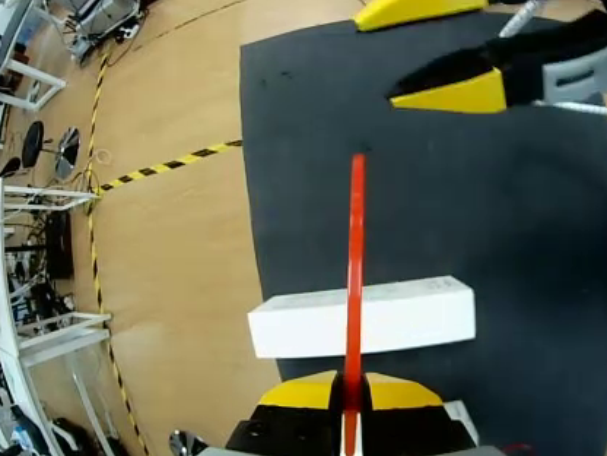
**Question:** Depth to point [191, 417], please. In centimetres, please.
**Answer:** 144.9 centimetres

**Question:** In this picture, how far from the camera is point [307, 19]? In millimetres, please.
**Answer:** 1287 millimetres

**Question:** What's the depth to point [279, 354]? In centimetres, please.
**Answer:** 37.0 centimetres

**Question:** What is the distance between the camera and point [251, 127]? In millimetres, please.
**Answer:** 501 millimetres

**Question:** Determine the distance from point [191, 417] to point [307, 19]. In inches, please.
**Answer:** 86.2 inches

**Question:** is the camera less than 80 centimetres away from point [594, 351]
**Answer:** yes

